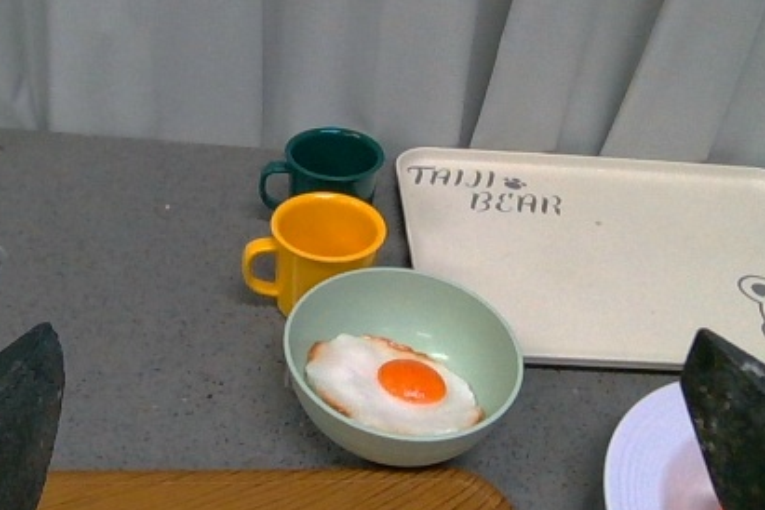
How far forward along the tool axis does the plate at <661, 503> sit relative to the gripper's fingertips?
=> ~17.4 centimetres
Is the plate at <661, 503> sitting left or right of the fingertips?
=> right
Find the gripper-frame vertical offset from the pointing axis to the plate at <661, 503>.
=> down by 24.9 centimetres
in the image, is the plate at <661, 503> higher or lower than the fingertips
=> lower
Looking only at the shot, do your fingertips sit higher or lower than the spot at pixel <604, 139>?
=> lower
